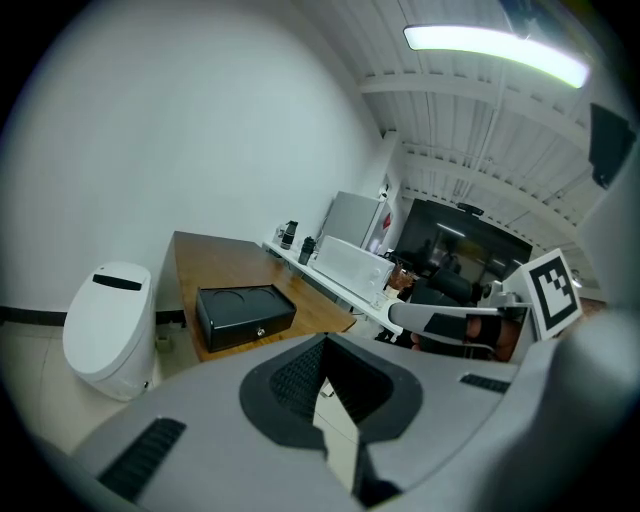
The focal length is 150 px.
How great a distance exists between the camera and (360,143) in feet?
5.11

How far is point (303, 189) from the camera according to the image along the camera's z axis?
4.238 feet

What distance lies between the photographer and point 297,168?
114.3 cm

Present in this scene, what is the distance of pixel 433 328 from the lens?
108mm

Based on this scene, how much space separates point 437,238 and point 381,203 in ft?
1.93

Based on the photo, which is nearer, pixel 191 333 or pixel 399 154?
pixel 191 333

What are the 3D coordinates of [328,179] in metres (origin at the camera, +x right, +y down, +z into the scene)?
(0.058, -0.806, 1.459)

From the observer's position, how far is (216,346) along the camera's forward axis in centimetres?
25.2

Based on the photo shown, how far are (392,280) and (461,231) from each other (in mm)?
785

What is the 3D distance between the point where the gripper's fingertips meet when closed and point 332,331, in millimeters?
443

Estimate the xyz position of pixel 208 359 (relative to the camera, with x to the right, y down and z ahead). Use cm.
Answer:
(-23.3, 20.8, 23.1)

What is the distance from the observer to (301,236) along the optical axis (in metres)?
1.53

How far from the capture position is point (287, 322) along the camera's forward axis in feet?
1.35

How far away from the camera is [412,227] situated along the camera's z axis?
1289 millimetres

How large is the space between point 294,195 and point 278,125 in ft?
1.86

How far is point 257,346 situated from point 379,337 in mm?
915

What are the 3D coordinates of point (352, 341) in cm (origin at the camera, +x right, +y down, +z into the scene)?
(2.0, 5.7, 9.4)

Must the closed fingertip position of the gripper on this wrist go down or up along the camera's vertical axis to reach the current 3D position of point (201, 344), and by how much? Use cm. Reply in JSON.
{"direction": "down", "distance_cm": 13.6}

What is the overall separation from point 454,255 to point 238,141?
5.928ft

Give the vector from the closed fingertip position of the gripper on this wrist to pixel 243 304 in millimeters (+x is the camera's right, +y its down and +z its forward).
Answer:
(-208, 65, 239)

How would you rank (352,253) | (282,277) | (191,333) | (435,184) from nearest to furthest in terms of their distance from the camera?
(191,333) → (282,277) → (352,253) → (435,184)

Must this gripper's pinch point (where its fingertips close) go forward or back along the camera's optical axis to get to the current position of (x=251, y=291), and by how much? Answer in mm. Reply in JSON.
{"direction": "forward", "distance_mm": 305}

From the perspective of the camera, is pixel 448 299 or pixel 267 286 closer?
pixel 267 286

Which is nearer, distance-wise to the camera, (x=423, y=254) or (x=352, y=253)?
(x=352, y=253)

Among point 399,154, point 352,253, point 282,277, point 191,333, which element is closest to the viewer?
point 191,333

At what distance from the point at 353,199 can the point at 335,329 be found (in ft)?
4.09

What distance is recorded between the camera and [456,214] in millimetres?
1049
